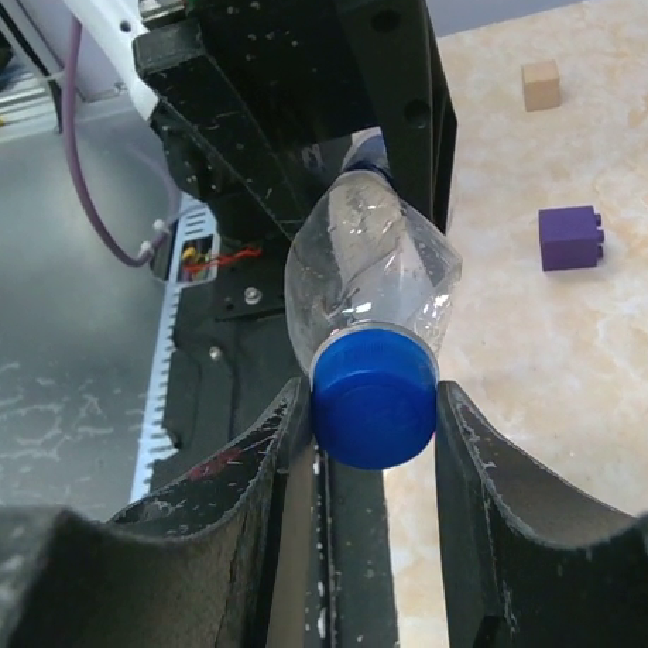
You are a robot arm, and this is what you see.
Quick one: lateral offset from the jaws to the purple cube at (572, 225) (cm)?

From here, 12.7 centimeters right.

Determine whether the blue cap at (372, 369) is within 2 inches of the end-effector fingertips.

yes

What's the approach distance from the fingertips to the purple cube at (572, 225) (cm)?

About 23.9 centimeters along the axis.

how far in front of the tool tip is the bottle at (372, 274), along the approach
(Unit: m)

About 0.032 meters along the axis.

